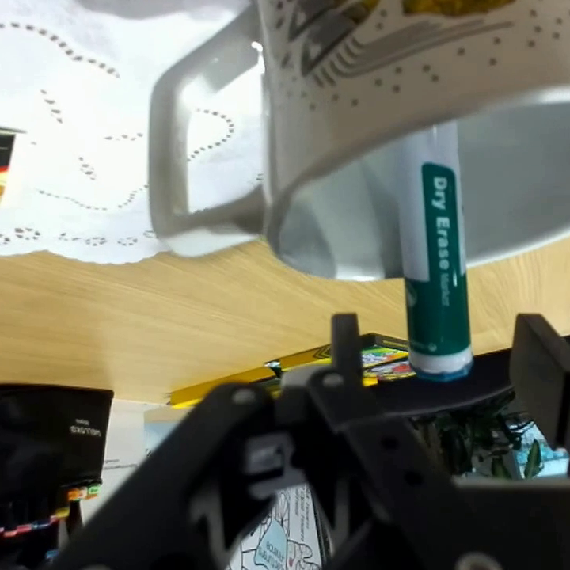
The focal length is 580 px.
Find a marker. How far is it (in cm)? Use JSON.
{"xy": [429, 149], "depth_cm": 14.5}
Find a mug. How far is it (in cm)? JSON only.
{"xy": [527, 70], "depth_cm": 9.3}
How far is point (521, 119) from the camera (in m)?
0.153
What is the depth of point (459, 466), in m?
2.279
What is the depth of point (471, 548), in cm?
7.2
